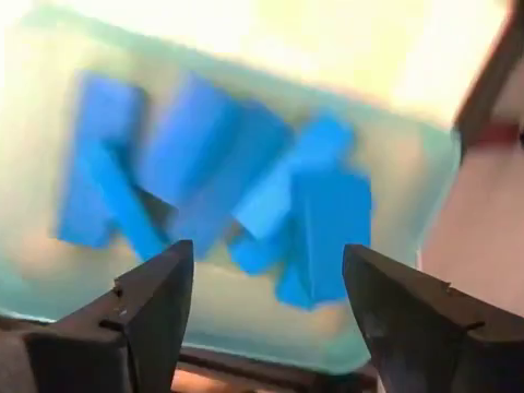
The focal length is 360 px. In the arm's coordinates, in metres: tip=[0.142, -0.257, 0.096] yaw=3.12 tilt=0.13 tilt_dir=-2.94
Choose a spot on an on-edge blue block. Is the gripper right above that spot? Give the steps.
On-edge blue block: at (324, 141)
Going straight down, the gripper lands at: (232, 182)
Gap right in the image ≈ 0.051 m
Gap up in the image ≈ 0.022 m
Image right, in the arm's axes = (cos(yaw), sin(yaw)) = (cos(3.12), sin(3.12)) = (-1.000, 0.022)
Image up, in the arm's axes = (-sin(yaw), cos(yaw)) = (-0.022, -1.000)
Move = gap right * image right + gap up * image up = 0.051 * (-1.000, 0.022) + 0.022 * (-0.022, -1.000) = (-0.051, -0.021) m
Target = tip + move = (0.142, -0.257) + (-0.051, -0.021) = (0.091, -0.278) m
Length of the move = sqrt((-0.051)^2 + (-0.021)^2) = 0.055 m
Lined up (within 0.02 m)? 0.055 >= 0.02, so no
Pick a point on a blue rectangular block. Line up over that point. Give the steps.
Blue rectangular block: at (98, 163)
Going straight down, the gripper lands at: (232, 182)
Gap right in the image ≈ -0.068 m
Gap up in the image ≈ 0.015 m
Image right, in the arm's axes = (cos(yaw), sin(yaw)) = (cos(3.12), sin(3.12)) = (-1.000, 0.022)
Image up, in the arm's axes = (-sin(yaw), cos(yaw)) = (-0.022, -1.000)
Move = gap right * image right + gap up * image up = -0.068 * (-1.000, 0.022) + 0.015 * (-0.022, -1.000) = (0.068, -0.016) m
Target = tip + move = (0.142, -0.257) + (0.068, -0.016) = (0.210, -0.273) m
Length of the move = sqrt(0.068^2 + (-0.016)^2) = 0.070 m
Lined up to begin with (within 0.02 m)? 0.070 >= 0.02, so no
